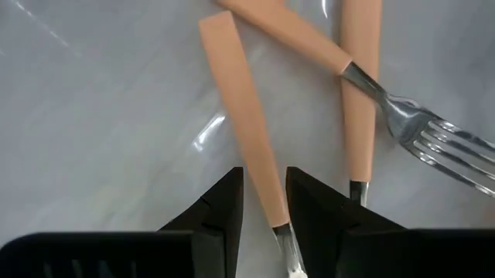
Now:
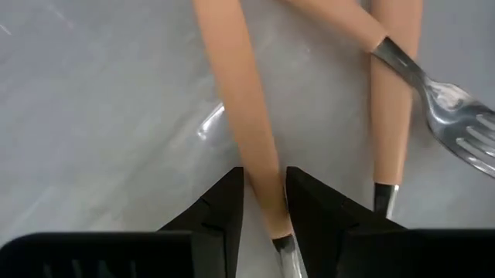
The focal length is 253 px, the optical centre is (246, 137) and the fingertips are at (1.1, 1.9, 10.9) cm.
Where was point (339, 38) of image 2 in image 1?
[315, 64]
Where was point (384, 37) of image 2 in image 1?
[349, 62]
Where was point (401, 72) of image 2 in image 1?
[365, 89]
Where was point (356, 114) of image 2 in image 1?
[332, 125]
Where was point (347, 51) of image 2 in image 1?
[322, 74]
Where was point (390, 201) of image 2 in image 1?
[363, 195]
